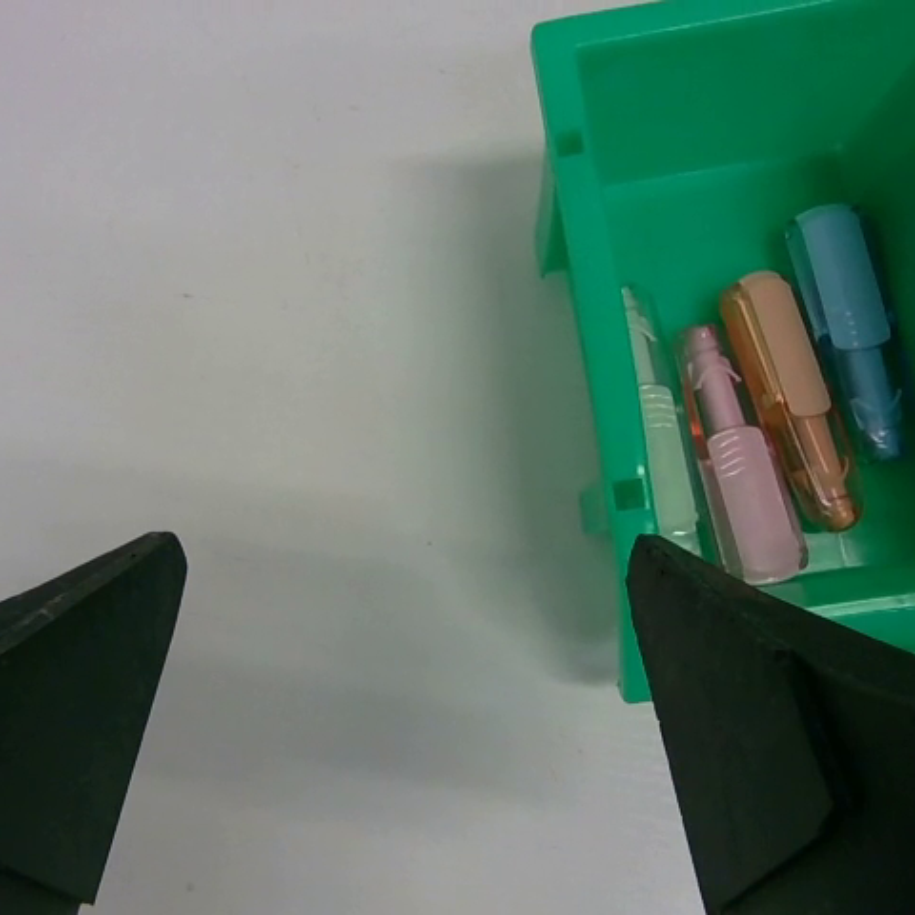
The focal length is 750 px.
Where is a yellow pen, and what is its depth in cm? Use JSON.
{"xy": [771, 342], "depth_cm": 23.2}
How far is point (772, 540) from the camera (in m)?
0.222
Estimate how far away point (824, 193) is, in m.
0.253
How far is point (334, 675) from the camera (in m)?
0.247
